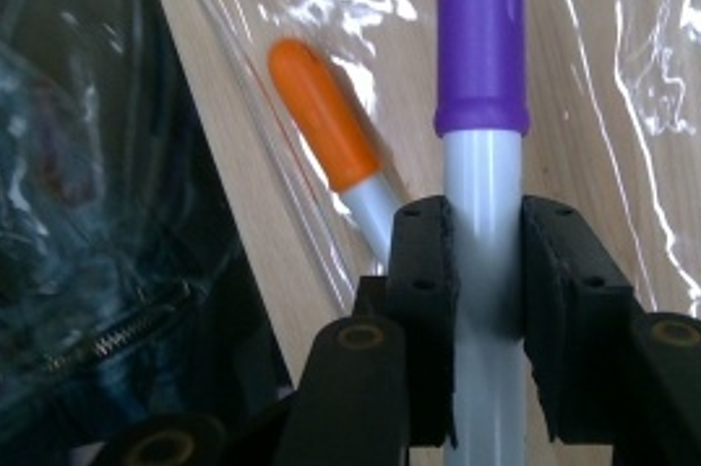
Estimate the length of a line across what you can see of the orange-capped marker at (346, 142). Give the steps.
Real size ≈ 1.6 cm
Endpoints: (319, 158), (367, 132)
Size in the image = √((367 − 319)² + (158 − 132)²) = 55 px
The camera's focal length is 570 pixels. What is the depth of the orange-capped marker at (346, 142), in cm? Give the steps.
Distance = focal length × real size ÷ size in the image = 570 × 1.6 ÷ 55 = 16.6 cm
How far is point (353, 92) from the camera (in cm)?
17.5
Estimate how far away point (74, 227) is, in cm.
21.9
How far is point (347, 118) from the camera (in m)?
0.17
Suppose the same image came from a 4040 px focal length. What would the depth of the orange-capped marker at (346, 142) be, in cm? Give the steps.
Distance = focal length × real size ÷ size in the image = 4040 × 1.6 ÷ 55 = 117.5 cm
